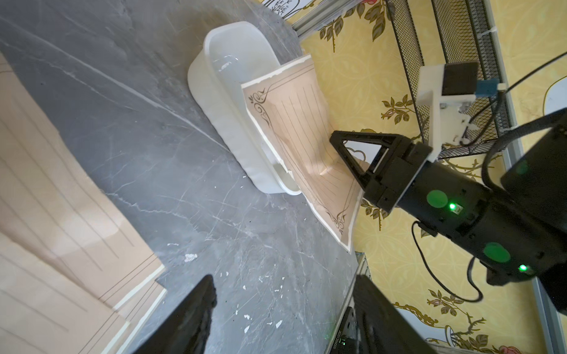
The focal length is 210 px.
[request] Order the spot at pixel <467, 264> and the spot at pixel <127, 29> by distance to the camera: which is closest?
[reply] The spot at pixel <127, 29> is nearer the lens.
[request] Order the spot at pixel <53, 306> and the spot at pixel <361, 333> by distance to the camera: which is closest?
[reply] The spot at pixel <361, 333> is nearer the lens.
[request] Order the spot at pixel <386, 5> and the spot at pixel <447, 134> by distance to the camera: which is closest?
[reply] The spot at pixel <447, 134> is nearer the lens.
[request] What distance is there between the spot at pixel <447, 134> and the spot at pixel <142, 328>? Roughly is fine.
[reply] I'd say 326 millimeters.
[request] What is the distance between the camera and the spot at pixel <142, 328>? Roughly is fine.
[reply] The depth is 191 millimeters.
